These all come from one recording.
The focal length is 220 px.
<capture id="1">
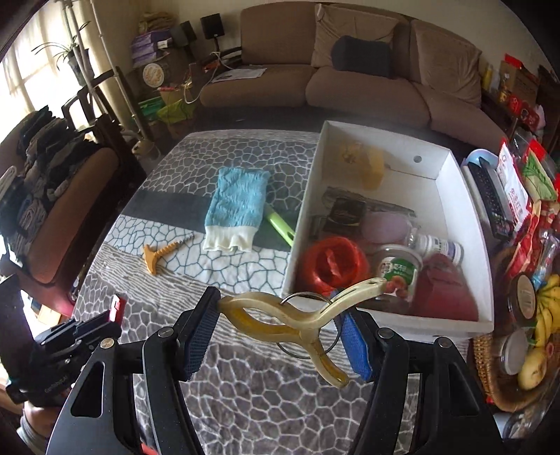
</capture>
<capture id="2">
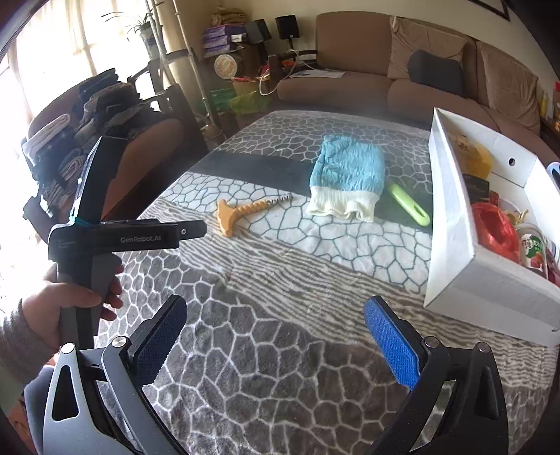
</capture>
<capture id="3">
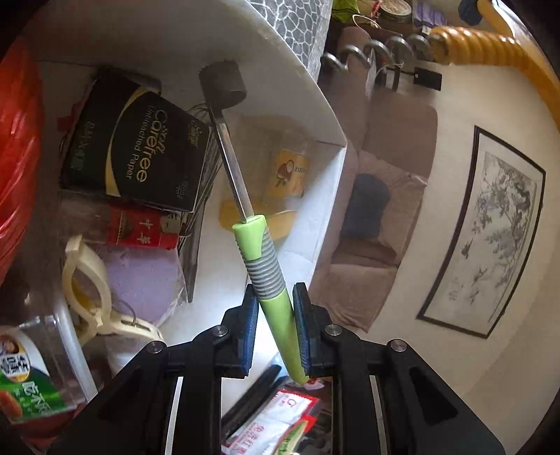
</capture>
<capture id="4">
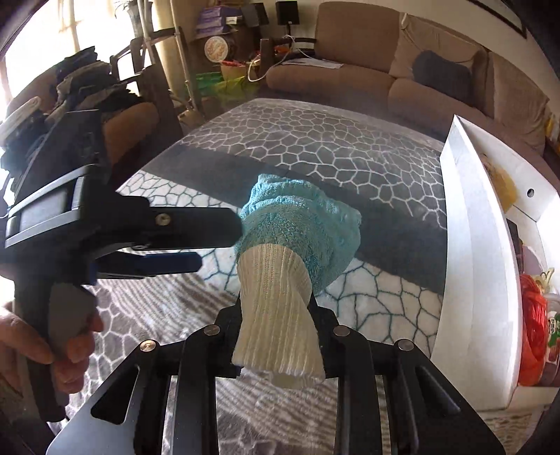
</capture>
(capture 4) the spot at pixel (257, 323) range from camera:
0.075 m
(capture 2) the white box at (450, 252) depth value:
0.148 m
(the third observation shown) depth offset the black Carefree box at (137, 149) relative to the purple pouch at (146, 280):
-0.041 m
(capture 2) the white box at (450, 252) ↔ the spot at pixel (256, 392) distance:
0.225 m
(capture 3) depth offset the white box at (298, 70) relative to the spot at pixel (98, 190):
0.028 m
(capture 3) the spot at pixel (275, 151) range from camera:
0.189 m
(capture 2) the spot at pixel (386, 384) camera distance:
0.146 m
